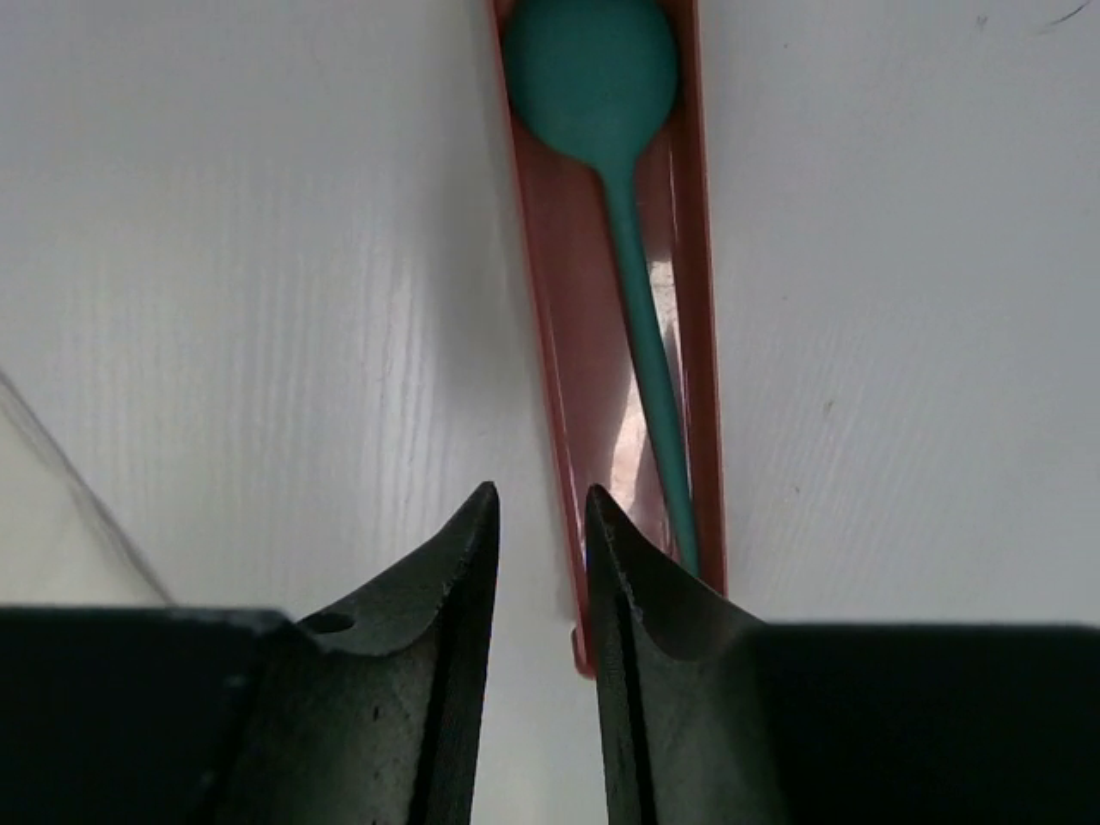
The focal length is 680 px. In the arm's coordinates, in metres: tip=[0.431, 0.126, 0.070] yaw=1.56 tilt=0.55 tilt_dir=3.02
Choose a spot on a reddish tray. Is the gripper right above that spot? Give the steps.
Reddish tray: at (593, 408)
Spot straight below the gripper: (530, 413)
Offset right in the picture ≈ 0.019 m
Offset up in the picture ≈ 0.002 m
Picture right, in the arm's axes = (cos(yaw), sin(yaw)) = (cos(1.56), sin(1.56)) = (0.011, 1.000)
Picture up, in the arm's axes = (-sin(yaw), cos(yaw)) = (-1.000, 0.011)
Move = offset right · picture right + offset up · picture up = 0.019 · (0.011, 1.000) + 0.002 · (-1.000, 0.011) = (-0.002, 0.019) m
Target = tip + move = (0.431, 0.126) + (-0.002, 0.019) = (0.429, 0.145) m
Distance to move = √((-0.002)² + 0.019²) = 0.019 m
Lined up (within 0.02 m)? 0.019 < 0.02, so yes
